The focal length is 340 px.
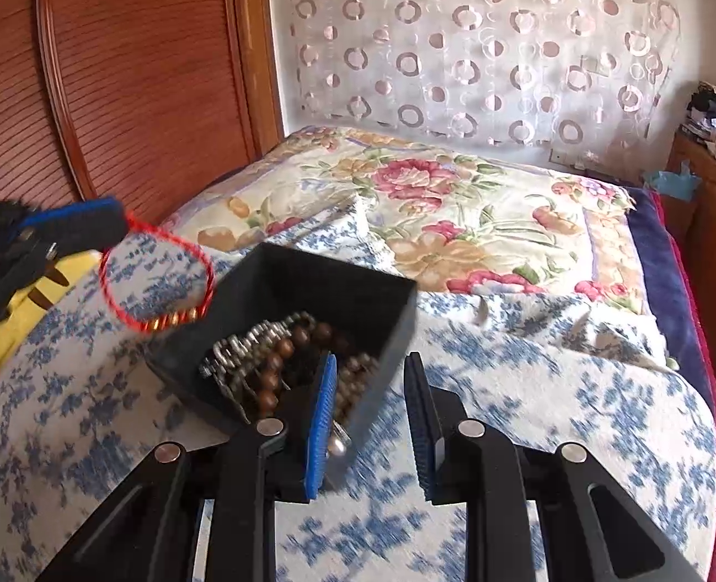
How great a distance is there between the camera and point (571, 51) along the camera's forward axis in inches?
45.17

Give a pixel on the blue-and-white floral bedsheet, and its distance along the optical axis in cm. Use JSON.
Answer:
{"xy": [537, 405], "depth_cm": 19.5}

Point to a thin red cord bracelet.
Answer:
(153, 275)

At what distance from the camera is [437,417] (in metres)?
0.081

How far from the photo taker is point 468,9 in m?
1.232

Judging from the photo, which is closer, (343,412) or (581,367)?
(343,412)

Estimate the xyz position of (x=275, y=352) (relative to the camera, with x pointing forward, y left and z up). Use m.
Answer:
(0.202, 0.050, -0.038)

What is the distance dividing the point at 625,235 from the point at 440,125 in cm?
131.8

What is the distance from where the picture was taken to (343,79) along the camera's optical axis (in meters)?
1.788

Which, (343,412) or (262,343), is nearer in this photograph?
(343,412)

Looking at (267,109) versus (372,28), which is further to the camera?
(267,109)

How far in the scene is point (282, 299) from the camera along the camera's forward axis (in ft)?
0.864

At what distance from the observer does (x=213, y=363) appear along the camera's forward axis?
21.6cm

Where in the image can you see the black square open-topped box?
(393, 318)

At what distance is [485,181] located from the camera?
3.294 feet

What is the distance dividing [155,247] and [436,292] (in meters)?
0.483

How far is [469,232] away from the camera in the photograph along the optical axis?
0.806 meters

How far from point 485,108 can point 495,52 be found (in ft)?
1.121

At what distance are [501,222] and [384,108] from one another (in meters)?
1.367

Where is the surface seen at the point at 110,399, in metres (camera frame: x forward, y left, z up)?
(0.215, 0.204, -0.090)
